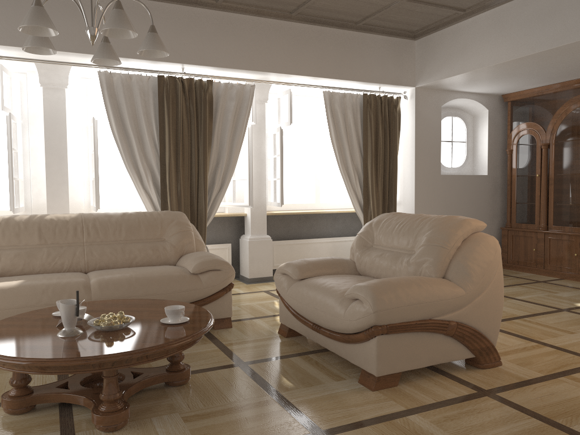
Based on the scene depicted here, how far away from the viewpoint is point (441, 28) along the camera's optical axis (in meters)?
5.58

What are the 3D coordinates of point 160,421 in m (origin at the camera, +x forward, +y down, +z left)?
(2.35, 0.95, 0.61)

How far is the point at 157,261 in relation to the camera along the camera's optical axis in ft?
13.6

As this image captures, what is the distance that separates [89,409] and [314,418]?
1.11 meters

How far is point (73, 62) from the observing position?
178 inches

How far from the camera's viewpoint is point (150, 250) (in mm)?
4125

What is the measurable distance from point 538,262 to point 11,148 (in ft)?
19.5

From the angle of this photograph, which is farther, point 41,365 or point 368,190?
point 368,190

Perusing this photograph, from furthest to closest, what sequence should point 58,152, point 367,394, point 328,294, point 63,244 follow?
point 58,152 → point 63,244 → point 328,294 → point 367,394

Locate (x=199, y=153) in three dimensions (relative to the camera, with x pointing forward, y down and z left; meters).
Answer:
(5.09, -0.65, 0.91)

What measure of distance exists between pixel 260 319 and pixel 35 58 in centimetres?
314

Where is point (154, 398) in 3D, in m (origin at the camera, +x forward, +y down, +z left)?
(2.61, 0.94, 0.70)

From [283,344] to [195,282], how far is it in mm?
821

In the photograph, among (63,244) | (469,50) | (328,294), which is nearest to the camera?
(328,294)

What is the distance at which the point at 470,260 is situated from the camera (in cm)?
298

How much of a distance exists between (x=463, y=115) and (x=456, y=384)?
4811 mm

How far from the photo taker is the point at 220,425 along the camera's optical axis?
2308mm

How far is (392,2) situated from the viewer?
4.93 metres

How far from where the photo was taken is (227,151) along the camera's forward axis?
525cm

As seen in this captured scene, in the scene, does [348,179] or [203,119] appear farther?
[348,179]

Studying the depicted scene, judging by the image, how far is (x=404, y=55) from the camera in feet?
19.6

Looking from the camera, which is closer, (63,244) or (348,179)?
(63,244)

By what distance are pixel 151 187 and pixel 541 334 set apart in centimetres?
364
